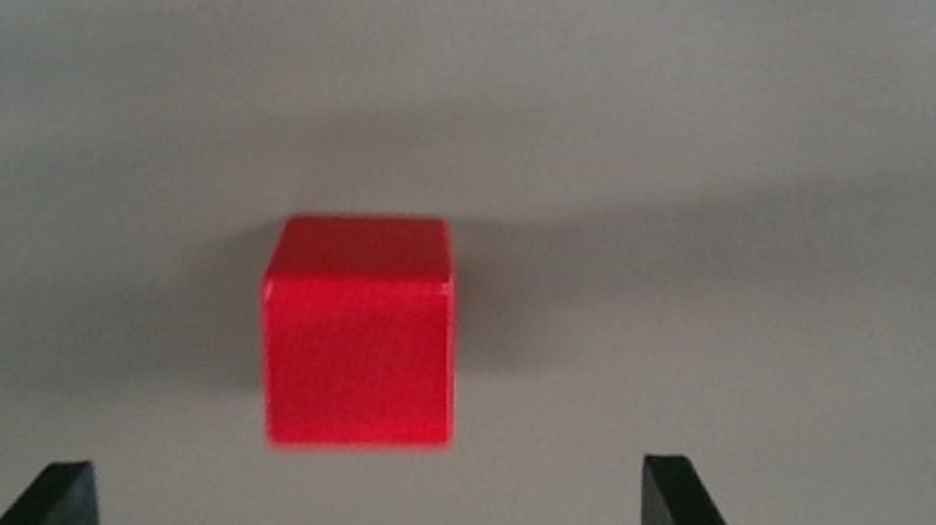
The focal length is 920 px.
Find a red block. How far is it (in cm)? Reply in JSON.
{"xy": [359, 291], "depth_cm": 23.6}
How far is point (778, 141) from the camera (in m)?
0.276
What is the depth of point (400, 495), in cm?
30.0
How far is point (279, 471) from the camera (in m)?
0.296
